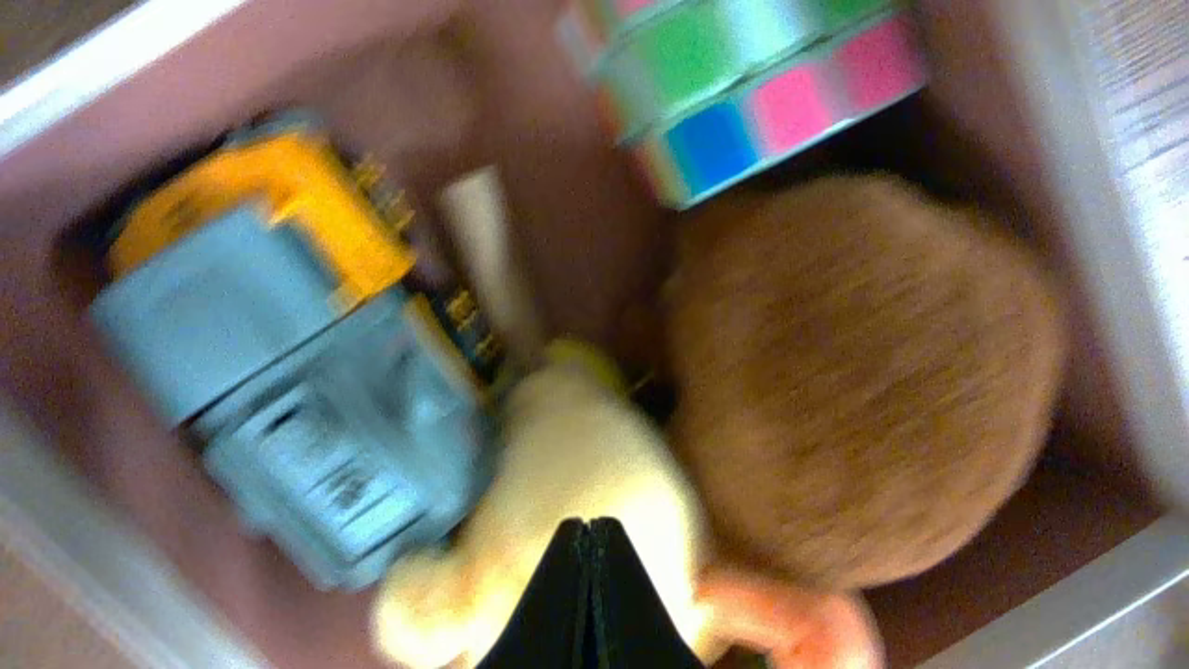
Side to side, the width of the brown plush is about 3.1 inches.
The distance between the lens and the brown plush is 4.7 inches.
